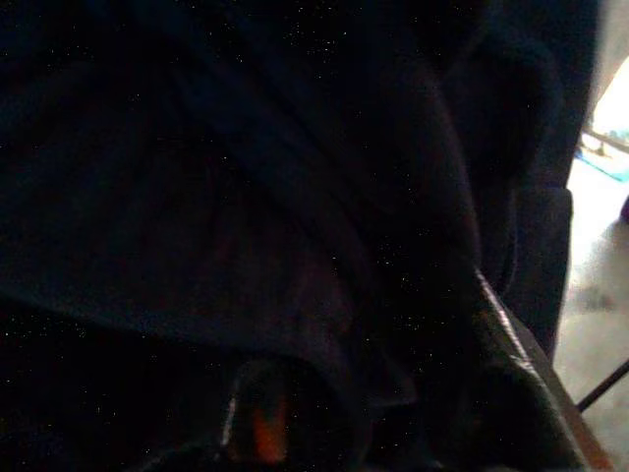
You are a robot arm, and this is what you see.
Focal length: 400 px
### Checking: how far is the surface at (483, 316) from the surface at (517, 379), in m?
The real-world distance between the surface at (483, 316) and the surface at (517, 379) is approximately 0.011m.

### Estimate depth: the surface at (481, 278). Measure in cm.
In camera coordinates, the surface at (481, 278) has a depth of 7.2cm.

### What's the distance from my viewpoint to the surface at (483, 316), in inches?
The camera is separated from the surface at (483, 316) by 2.5in.

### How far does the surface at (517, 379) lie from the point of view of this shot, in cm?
The camera sees the surface at (517, 379) at a depth of 5.6cm.

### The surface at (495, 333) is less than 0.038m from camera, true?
No

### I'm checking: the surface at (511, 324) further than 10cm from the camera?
No

